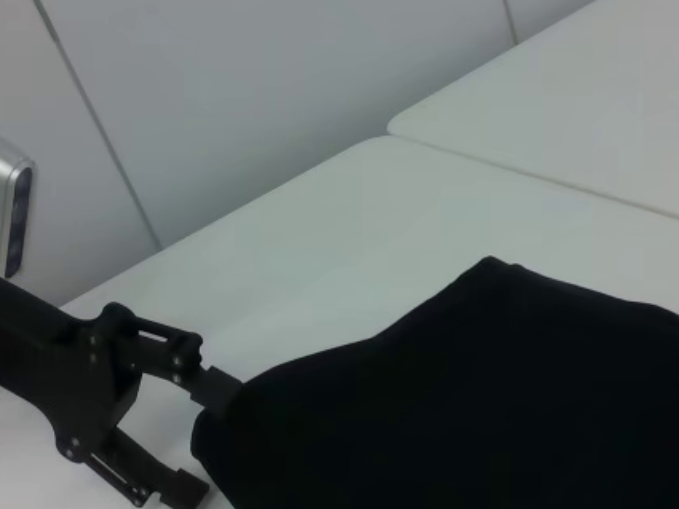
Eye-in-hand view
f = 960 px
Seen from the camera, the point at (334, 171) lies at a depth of 31.8in.
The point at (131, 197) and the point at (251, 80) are 5.8in apart.
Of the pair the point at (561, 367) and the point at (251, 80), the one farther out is the point at (251, 80).
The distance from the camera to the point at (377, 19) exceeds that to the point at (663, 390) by 16.8in.
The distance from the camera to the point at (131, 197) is 32.8in.
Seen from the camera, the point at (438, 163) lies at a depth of 29.4in.
